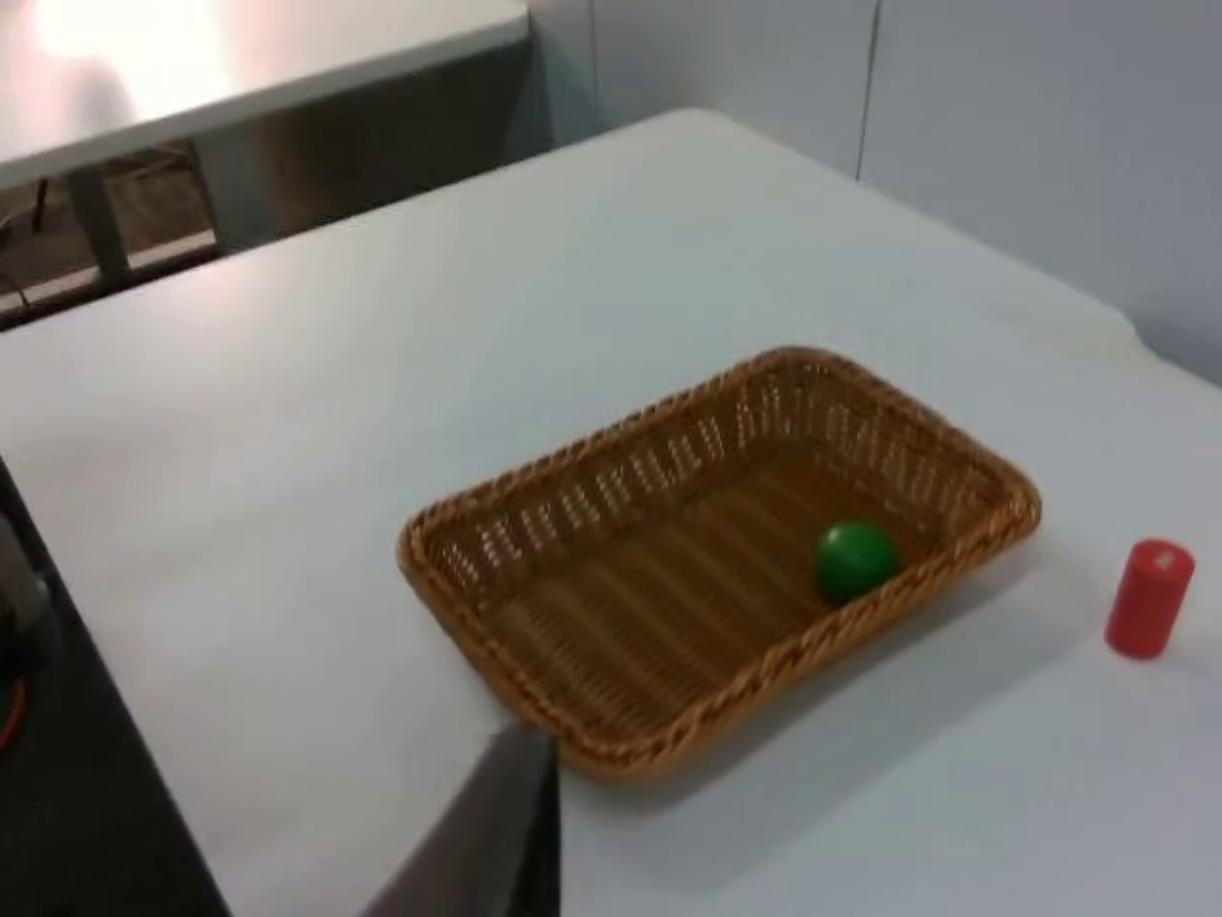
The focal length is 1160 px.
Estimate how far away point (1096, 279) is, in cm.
85.6
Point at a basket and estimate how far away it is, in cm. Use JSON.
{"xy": [621, 581], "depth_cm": 62.8}
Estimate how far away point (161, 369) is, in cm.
81.7
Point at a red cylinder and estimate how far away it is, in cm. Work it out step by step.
Position in the image: (1159, 568)
Endpoints: (1130, 655), (1168, 543)
Size in pixels = sqrt((1168 - 1130)**2 + (655 - 543)**2) = 118 px
Real size ~ 6.2 cm
Distance = focal length * real size / size in pixels = 1160 * 6.2 / 118 = 60.9 cm
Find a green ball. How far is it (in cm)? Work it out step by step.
Position in the image: (854, 558)
Endpoints: (815, 576), (891, 539)
Size in pixels = sqrt((891 - 815)**2 + (576 - 539)**2) = 85 px
Real size ~ 4.2 cm
Distance = focal length * real size / size in pixels = 1160 * 4.2 / 85 = 57.3 cm
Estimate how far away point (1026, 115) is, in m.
0.85
